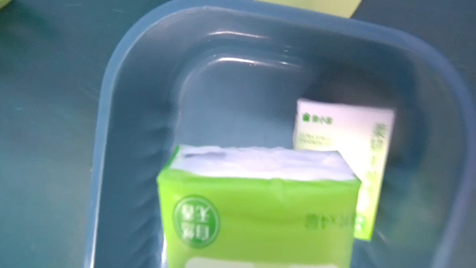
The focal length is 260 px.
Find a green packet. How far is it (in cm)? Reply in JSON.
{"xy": [259, 207], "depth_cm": 5.9}
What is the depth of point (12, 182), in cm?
20.0
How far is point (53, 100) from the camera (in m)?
0.187
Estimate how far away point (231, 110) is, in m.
0.175
